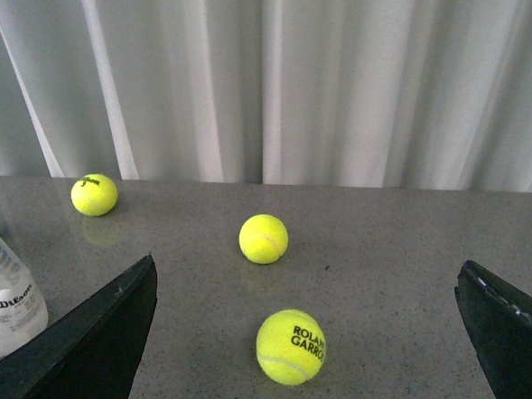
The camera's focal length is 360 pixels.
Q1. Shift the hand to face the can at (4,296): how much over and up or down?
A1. 26.6 cm to the left and 19.2 cm down

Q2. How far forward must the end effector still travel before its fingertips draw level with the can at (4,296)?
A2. 16.7 cm

